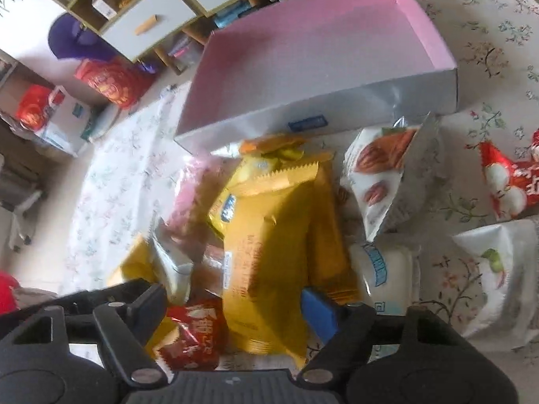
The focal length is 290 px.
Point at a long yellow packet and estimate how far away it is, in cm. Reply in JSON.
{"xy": [273, 241], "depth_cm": 15.4}
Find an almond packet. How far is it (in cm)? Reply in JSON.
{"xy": [391, 174], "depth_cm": 13.7}
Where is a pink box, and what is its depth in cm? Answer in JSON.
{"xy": [312, 60], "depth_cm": 27.6}
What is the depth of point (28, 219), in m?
1.768
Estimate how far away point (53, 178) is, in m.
1.774
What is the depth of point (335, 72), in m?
0.252
